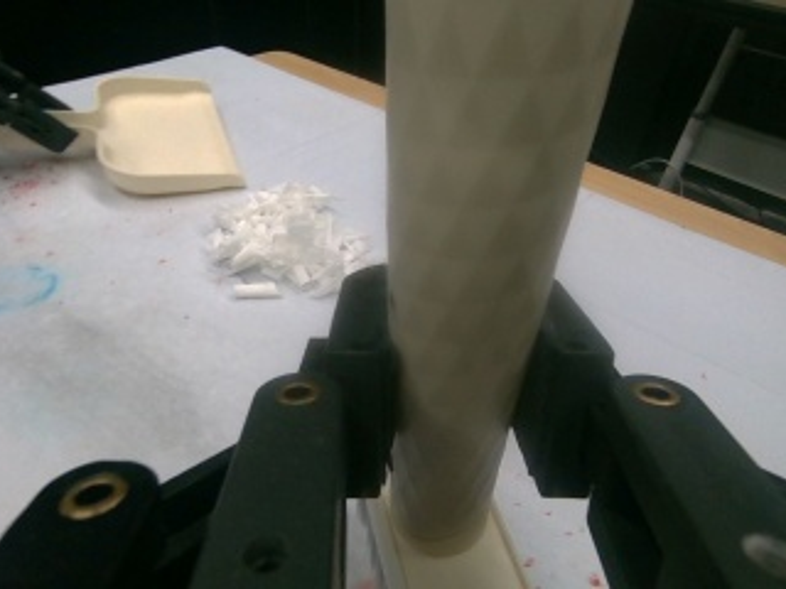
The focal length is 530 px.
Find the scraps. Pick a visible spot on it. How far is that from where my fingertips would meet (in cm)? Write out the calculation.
Where the fingertips would meet: pixel (443, 335), depth ≈ 11.2 cm
Scraps: pixel (281, 239), depth ≈ 36.3 cm
Ahead = object depth − fingertip depth = 36.3 − 11.2 = 25.1 cm
Right of the fingertips ≈ -9.0 cm
Down from the fingertips ≈ -4.7 cm
Straight-line distance = √(ahead² + right² + down²) = √(25.1² + (-9.0)² + (-4.7)²) = 27.1 cm
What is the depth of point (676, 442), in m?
0.063
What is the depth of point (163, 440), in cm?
25.1
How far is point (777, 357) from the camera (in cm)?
33.2
